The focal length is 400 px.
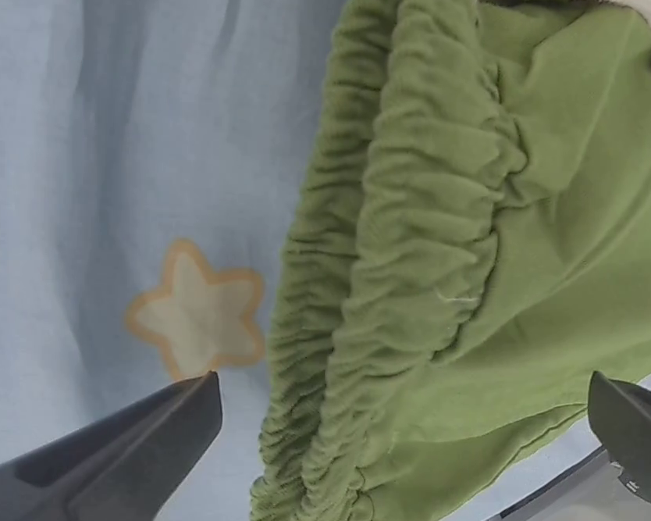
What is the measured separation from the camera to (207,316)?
0.335 feet

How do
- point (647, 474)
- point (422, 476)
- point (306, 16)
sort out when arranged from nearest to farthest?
point (647, 474)
point (306, 16)
point (422, 476)

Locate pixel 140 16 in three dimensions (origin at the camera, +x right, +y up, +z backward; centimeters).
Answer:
(-4.2, 5.0, -7.5)

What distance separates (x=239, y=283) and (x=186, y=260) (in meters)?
0.01

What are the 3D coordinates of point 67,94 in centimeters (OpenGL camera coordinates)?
(-5.5, 3.2, -7.4)

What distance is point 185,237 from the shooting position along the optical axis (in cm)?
9.5

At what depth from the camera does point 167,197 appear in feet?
0.30

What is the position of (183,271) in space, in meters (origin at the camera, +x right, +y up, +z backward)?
(-0.034, -0.003, -0.097)

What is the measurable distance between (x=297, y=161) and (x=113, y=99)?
45mm

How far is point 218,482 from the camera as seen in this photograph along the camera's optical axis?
119 mm

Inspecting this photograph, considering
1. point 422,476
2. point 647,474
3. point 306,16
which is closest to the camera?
point 647,474

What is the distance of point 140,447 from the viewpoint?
0.233 ft

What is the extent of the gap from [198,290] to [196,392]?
0.078ft

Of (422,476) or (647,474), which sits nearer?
(647,474)

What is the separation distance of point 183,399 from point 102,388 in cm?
2.7

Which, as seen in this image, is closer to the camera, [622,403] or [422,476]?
[622,403]

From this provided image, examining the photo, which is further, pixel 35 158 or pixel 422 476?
pixel 422 476

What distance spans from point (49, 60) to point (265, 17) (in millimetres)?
49

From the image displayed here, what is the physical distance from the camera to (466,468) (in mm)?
144

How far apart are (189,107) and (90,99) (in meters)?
0.02

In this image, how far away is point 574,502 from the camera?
0.747 feet

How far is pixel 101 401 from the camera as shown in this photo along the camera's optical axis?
0.314ft

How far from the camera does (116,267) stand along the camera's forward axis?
9.0 cm
